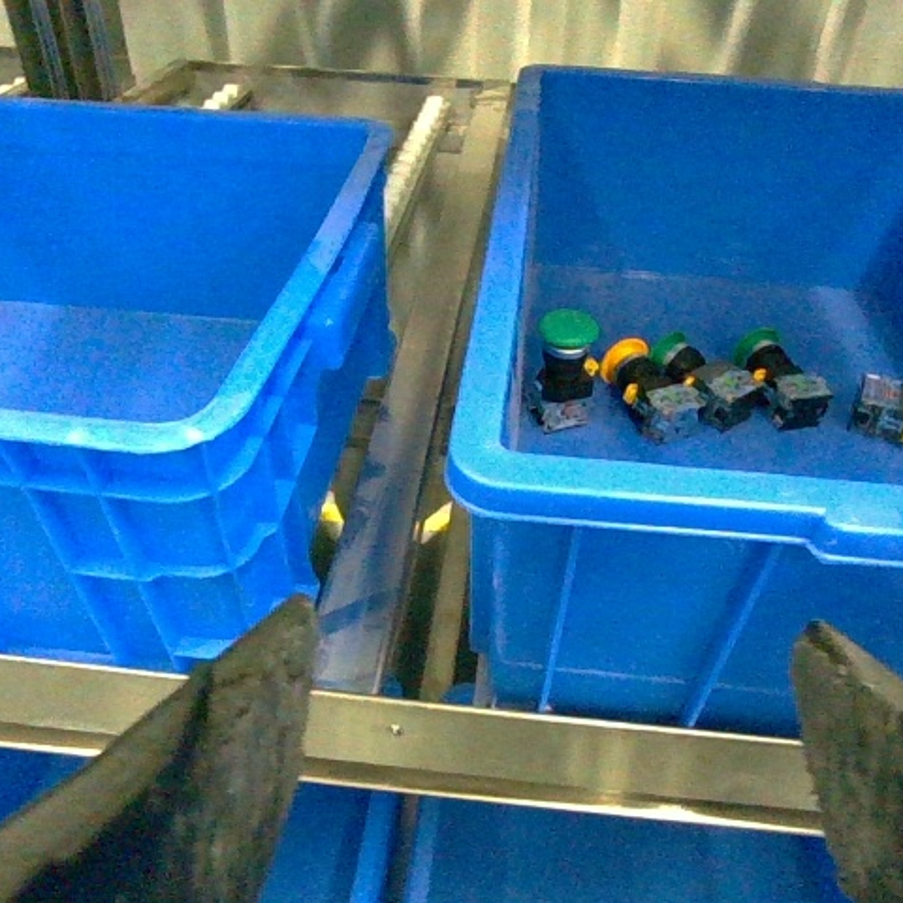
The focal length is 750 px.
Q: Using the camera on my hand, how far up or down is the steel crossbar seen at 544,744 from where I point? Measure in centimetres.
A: down 21.6
